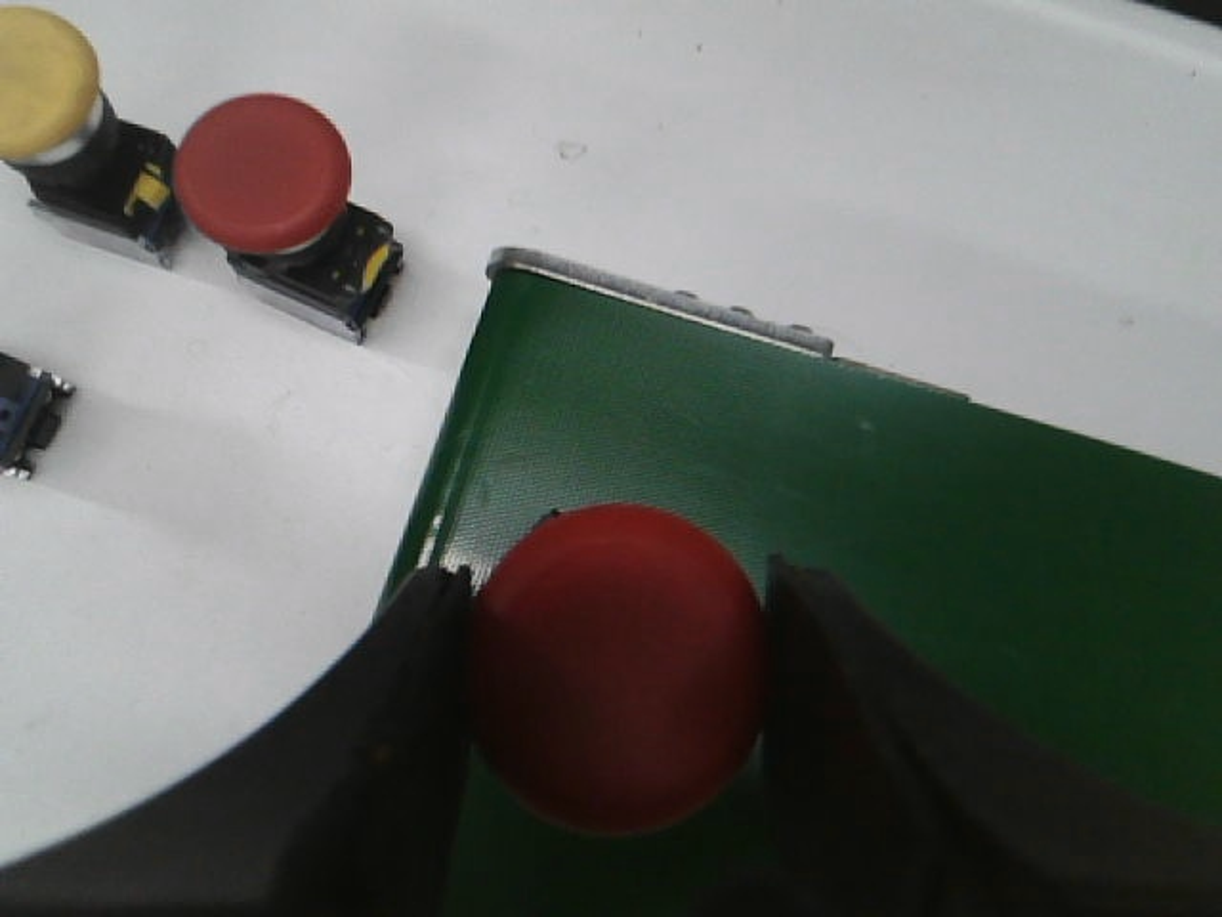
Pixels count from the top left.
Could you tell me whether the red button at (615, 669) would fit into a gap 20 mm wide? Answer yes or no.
no
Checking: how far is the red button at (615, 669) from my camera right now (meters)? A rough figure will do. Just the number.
0.12
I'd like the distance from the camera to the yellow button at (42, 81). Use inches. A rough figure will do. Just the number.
8
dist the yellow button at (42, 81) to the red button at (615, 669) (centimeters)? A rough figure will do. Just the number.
19
